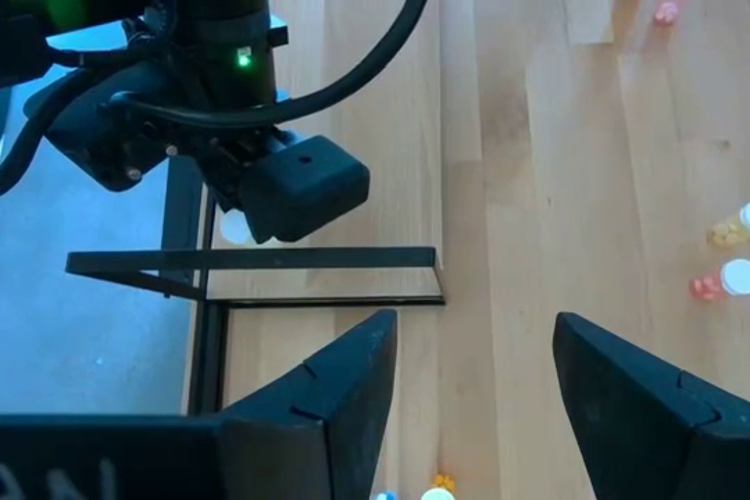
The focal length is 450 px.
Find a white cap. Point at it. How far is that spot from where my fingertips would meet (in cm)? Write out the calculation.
Where the fingertips would meet: at (478, 332), depth ≈ 11.0 cm
White cap: at (740, 272), depth ≈ 34.5 cm
Ahead = object depth - fingertip depth = 34.5 - 11.0 = 23.5 cm
Right of the fingertips ≈ 22.6 cm
Down from the fingertips ≈ -0.4 cm
Distance = √(ahead² + right² + down²) = √(23.5² + 22.6² + (-0.4)²) = 32.6 cm
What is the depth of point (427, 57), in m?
0.421
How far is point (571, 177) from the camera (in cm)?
43.6
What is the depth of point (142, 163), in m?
0.222
